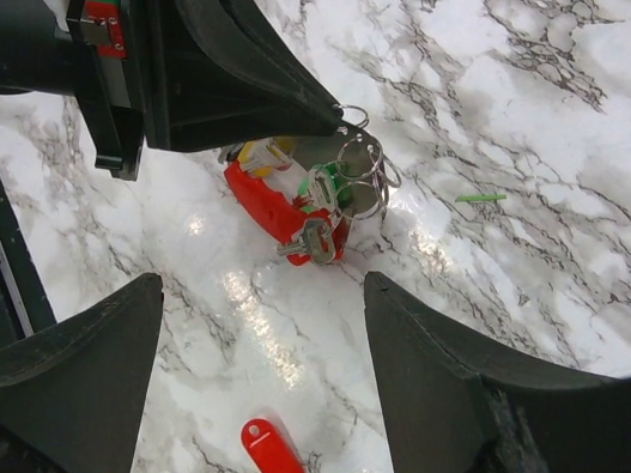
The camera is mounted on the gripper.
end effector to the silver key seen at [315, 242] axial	7.3 cm
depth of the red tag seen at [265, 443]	27.5 cm
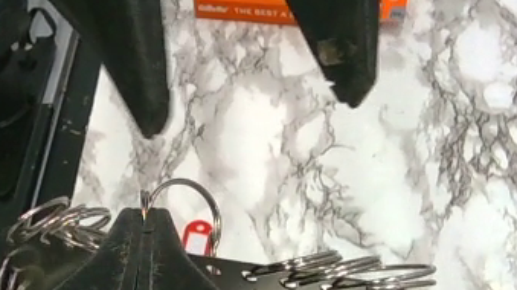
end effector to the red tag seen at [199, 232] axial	15.8 cm
